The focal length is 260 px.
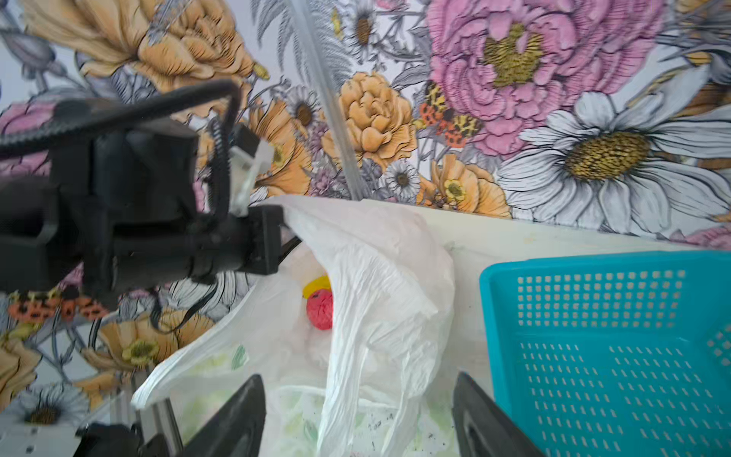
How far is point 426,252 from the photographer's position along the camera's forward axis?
14.92 inches

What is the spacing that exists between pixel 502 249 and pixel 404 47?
457 mm

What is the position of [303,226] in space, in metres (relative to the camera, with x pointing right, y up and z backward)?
(-0.059, 0.015, -0.275)

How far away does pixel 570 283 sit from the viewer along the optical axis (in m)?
0.331

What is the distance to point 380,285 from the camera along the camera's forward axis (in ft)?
0.949

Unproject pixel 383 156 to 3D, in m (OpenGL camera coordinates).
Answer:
(0.077, 0.243, -0.779)

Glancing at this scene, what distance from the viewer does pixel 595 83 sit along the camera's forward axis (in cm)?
39.4

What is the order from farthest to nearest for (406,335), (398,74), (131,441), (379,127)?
(379,127) > (398,74) > (131,441) > (406,335)

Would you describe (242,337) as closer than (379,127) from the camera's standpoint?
Yes

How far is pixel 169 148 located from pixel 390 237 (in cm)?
25.3

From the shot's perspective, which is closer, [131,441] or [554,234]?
[131,441]

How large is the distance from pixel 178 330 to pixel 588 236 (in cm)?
90.4

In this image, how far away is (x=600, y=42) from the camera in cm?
36.9

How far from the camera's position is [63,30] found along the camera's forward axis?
41.9 cm

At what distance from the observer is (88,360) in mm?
518

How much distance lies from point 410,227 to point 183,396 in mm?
525

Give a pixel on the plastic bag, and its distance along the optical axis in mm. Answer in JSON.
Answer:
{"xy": [375, 269], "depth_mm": 292}

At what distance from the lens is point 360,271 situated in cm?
28.4
